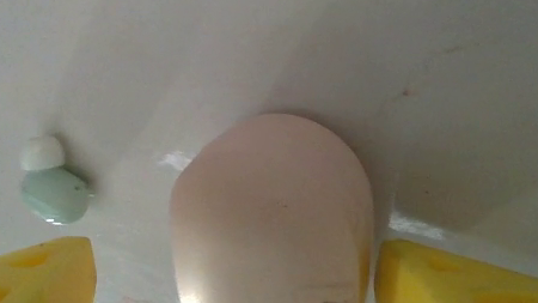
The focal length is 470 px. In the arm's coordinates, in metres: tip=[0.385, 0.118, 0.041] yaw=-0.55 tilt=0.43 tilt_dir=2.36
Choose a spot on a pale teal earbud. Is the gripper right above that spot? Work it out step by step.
Pale teal earbud: pixel (56, 194)
Where the gripper would land: (235, 261)
Error right in the picture ≈ -0.064 m
Error up in the picture ≈ -0.012 m, ignoring height (the point only appears above the landing spot because of the viewpoint)
Picture right, in the arm's axes = (cos(yaw), sin(yaw)) = (cos(-0.55), sin(-0.55)) = (0.853, -0.523)
Picture up, in the arm's axes = (-sin(yaw), cos(yaw)) = (0.523, 0.853)
Move = error right × picture right + error up × picture up = -0.064 × (0.853, -0.523) + (-0.012) × (0.523, 0.853) = (-0.061, 0.023) m
Target = tip + move = (0.385, 0.118) + (-0.061, 0.023) = (0.324, 0.141) m
Distance to move = √((-0.061)² + 0.023²) = 0.065 m
Lined up (within 0.02 m)? 0.065 ≥ 0.02, so no
